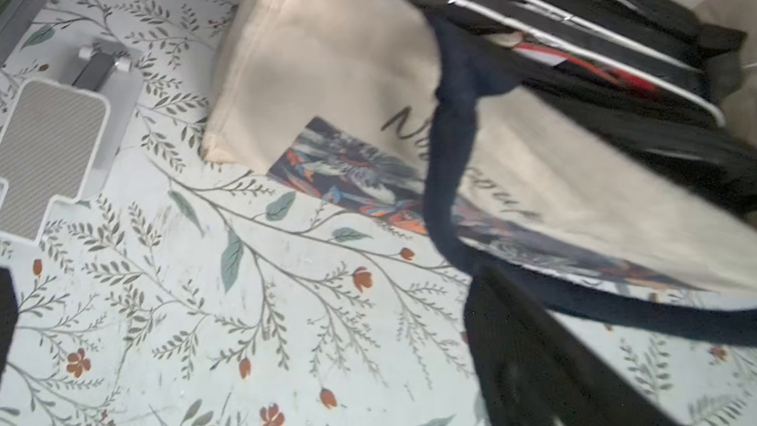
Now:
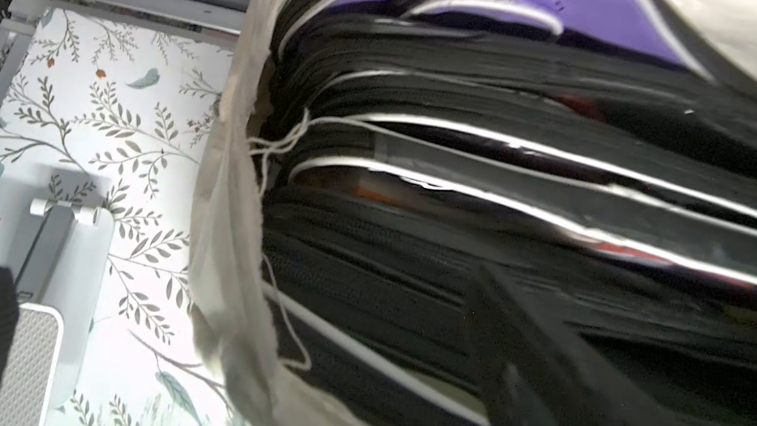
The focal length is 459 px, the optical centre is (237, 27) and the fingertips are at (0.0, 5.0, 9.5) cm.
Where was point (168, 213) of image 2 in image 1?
[187, 81]
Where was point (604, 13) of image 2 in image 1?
out of view
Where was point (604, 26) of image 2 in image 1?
out of view
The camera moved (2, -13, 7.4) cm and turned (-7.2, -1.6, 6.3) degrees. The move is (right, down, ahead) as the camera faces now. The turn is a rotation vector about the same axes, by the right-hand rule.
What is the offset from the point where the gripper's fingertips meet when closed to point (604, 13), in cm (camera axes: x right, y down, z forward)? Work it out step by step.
Match in image 1: out of view, so can't triangulate
Depth by eye ≈ 20.3 cm
Right of the camera = (x − centre x) × depth / focal length = (604 − 237) × 20.3 / 459 = 16.2 cm
Down from the camera = (y − centre y) × depth / focal length = (13 − 27) × 20.3 / 459 = -0.6 cm
From the fingertips = (right, down, depth) − fingertips = (16.2, -0.6, 20.3) − (0.0, 5.0, 9.5) = (16.2, -5.6, 10.8) cm
Between the fingers? no
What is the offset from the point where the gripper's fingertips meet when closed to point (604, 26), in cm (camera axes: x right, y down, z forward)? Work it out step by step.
Match in image 1: out of view, so can't triangulate
Depth by eye ≈ 20.6 cm
Right of the camera = (x − centre x) × depth / focal length = (604 − 237) × 20.6 / 459 = 16.5 cm
Down from the camera = (y − centre y) × depth / focal length = (26 − 27) × 20.6 / 459 = 0.0 cm
From the fingertips = (right, down, depth) − fingertips = (16.5, 0.0, 20.6) − (0.0, 5.0, 9.5) = (16.5, -5.0, 11.1) cm
Between the fingers? no
